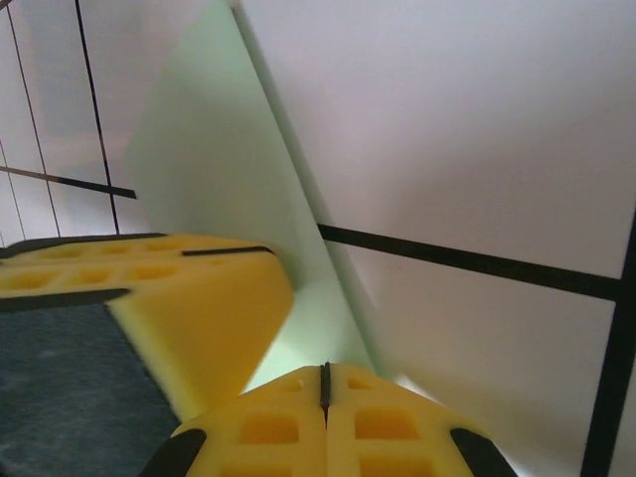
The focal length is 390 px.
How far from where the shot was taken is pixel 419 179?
0.268ft

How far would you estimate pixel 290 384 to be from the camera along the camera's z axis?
8.0 cm

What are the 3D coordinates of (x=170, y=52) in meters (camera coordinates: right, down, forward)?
(-0.049, -0.063, 0.129)

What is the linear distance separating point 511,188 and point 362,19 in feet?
0.152

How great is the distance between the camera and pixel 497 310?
7.8 cm

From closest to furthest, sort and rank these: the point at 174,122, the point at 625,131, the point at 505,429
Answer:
the point at 625,131 → the point at 505,429 → the point at 174,122

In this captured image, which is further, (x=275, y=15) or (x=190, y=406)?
(x=275, y=15)

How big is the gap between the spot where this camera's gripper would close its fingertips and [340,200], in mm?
45

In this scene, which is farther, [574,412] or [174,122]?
[174,122]

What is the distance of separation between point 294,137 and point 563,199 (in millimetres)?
63

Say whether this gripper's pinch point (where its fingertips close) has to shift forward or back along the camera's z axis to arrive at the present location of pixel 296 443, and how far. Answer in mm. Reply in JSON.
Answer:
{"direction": "back", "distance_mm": 33}

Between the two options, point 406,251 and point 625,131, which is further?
point 406,251

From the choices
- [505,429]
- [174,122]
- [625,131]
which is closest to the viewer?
[625,131]

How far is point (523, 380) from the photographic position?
0.077 m

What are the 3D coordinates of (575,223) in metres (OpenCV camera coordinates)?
(0.043, -0.003, 0.065)

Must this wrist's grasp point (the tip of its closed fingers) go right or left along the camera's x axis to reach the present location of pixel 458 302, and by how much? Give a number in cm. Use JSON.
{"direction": "right", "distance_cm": 2.8}

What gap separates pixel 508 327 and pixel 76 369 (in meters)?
0.080

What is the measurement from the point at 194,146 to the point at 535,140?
0.342 ft

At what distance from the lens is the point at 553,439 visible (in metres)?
0.076

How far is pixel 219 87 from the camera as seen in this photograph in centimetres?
11.7

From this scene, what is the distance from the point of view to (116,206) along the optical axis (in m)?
0.188

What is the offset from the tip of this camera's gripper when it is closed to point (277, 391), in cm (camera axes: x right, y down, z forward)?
(-1.0, -0.5, -1.6)

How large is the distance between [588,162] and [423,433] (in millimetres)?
51

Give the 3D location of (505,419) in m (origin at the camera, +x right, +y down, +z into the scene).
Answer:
(0.040, 0.037, 0.082)

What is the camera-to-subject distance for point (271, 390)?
77 mm

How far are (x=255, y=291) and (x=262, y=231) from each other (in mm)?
34

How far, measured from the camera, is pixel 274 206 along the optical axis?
0.113 metres
